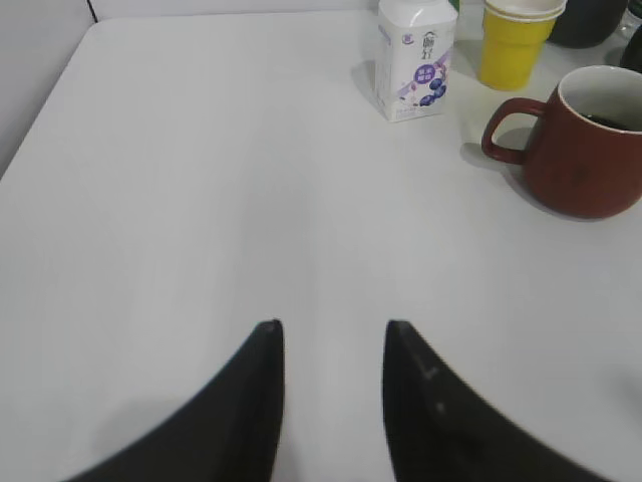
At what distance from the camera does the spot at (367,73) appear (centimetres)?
51.9 cm from the camera.

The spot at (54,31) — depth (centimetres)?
Roughly 53.6 cm.

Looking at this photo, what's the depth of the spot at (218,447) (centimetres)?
6.8 cm or so.

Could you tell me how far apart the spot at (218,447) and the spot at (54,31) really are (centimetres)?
It comes to 59.2 cm.

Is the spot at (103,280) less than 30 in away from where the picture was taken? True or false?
true

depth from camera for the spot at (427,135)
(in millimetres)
I'd estimate 448 mm.

